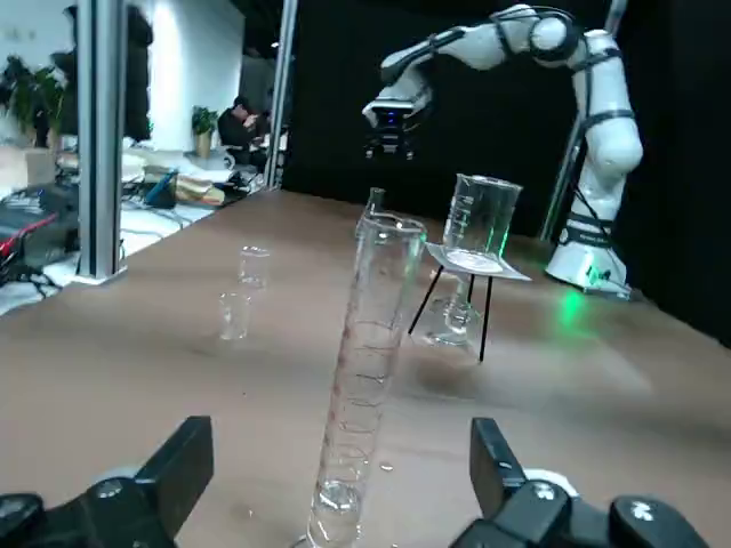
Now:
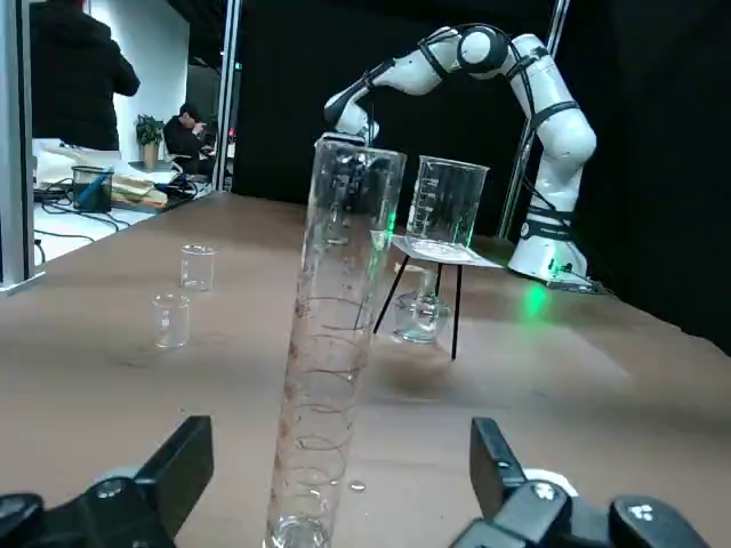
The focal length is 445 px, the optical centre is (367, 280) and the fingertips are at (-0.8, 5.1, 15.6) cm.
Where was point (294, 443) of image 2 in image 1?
[339, 426]
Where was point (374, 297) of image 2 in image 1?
[405, 314]
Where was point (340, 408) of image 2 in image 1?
[373, 403]
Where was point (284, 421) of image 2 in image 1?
[333, 411]
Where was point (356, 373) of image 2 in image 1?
[386, 378]
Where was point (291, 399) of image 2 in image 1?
[338, 395]
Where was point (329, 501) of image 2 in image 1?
[362, 473]
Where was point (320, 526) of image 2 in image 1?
[355, 490]
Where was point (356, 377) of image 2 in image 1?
[386, 380]
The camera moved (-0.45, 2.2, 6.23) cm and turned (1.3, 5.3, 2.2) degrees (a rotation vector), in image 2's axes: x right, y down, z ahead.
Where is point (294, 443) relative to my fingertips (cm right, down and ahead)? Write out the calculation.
Match in image 1: (339, 426)
Lens distortion: small, but the parallax is too slight for a reliable depth
Depth by eye ~ 17.7 cm
Right of the camera = (x - centre x) * depth / focal length = (294 - 367) * 17.7 / 445 = -2.9 cm
Down from the camera = (y - centre y) * depth / focal length = (443 - 280) * 17.7 / 445 = 6.5 cm
Offset = (right, down, depth) - fingertips = (-2.9, 6.5, 17.7) - (-0.8, 5.1, 15.6) = (-2.1, 1.4, 2.1) cm
Would closing now pinch that exact spot? no
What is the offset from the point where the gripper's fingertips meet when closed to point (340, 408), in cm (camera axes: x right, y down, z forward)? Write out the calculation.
Match in image 1: (373, 403)
Lens distortion: small
Without the rotation = (373, 403) rotated by (-1.3, -5.3, -2.2) degrees = (337, 415)
Shift in y = 415 - 408 = 7 px, too small to triangulate
Depth by eye ~ 17.3 cm
Right of the camera = (x - centre x) * depth / focal length = (340 - 367) * 17.3 / 445 = -1.0 cm
Down from the camera = (y - centre y) * depth / focal length = (408 - 280) * 17.3 / 445 = 5.0 cm
Offset = (right, down, depth) - fingertips = (-1.0, 5.0, 17.3) - (-0.8, 5.1, 15.6) = (-0.2, -0.1, 1.7) cm
Would closing now pinch that exact spot? no
